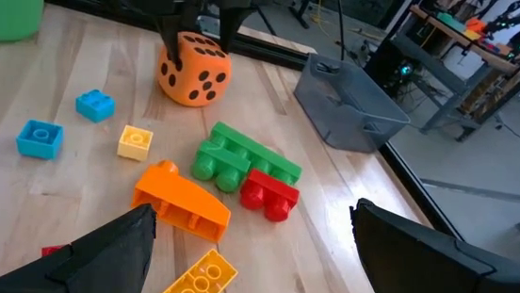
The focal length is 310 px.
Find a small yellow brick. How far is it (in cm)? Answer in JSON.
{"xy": [135, 139], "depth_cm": 34.8}
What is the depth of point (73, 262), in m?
0.065
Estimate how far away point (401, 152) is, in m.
2.692
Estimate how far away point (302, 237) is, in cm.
35.8
